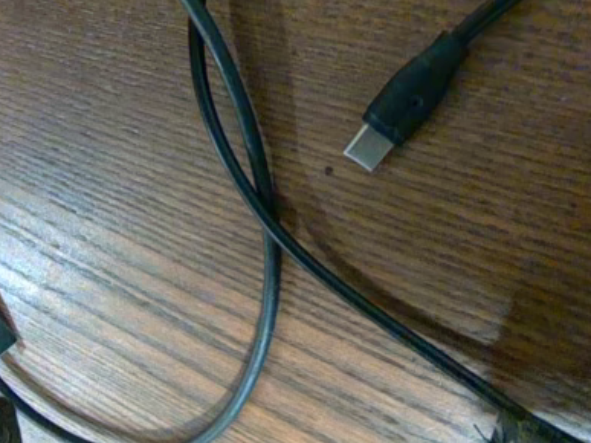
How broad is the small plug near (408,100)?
about 10 mm
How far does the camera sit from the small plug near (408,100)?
about 94 mm
